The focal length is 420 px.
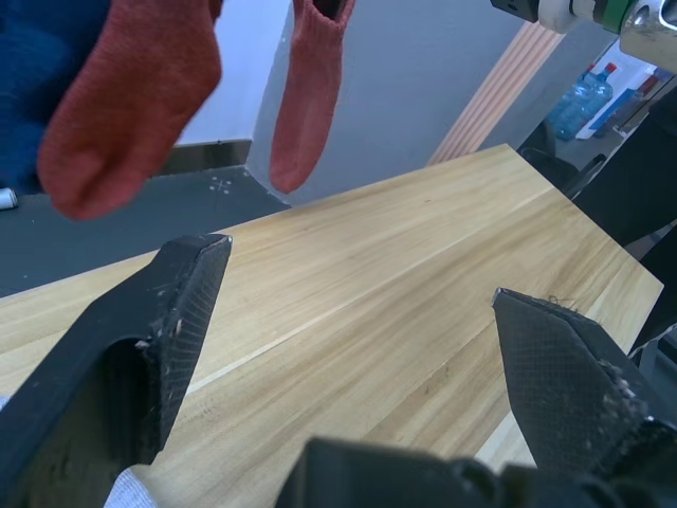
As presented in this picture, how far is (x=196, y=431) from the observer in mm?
240

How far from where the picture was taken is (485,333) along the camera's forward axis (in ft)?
1.12

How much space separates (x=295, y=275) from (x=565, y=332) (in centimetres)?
27.0

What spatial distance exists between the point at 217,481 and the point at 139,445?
0.608ft

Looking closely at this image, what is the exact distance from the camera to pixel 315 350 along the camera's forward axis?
29.5 cm

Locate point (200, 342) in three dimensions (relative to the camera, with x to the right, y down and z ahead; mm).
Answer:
(-27, 18, 83)

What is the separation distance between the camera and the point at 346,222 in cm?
39.3

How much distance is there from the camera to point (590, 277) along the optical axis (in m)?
0.42

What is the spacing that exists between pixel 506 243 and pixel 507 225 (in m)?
0.03

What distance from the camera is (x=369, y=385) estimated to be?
287mm

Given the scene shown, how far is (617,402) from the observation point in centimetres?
6.3

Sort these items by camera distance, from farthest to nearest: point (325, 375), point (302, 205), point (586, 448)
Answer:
point (302, 205)
point (325, 375)
point (586, 448)

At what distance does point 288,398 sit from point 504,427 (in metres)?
0.15

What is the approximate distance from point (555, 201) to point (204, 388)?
1.463 ft

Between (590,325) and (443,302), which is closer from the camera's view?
(590,325)

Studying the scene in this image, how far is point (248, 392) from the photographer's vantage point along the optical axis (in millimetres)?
263

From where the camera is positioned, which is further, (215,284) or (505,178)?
(505,178)

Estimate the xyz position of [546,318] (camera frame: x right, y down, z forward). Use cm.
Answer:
(4.2, 1.3, 8.4)

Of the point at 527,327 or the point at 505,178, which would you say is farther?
the point at 505,178

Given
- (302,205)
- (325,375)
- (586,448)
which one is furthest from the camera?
(302,205)

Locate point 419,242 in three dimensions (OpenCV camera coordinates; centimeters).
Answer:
(7.7, -0.9, 39.8)

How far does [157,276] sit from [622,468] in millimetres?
80

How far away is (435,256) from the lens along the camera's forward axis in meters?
0.39
